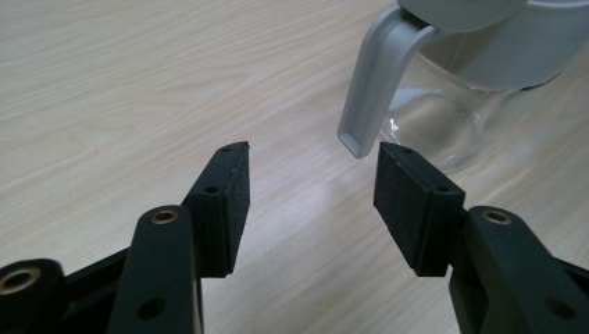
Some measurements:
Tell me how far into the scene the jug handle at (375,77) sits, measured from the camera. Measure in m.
That's 0.133 m.
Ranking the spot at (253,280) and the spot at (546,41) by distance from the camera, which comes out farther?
The spot at (253,280) is further away.
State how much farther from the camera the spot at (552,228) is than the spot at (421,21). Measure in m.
The spot at (552,228) is 0.047 m farther back.
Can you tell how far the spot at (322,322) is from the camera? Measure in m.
I'd say 0.136 m.
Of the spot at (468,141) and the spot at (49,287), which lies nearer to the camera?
That's the spot at (49,287).
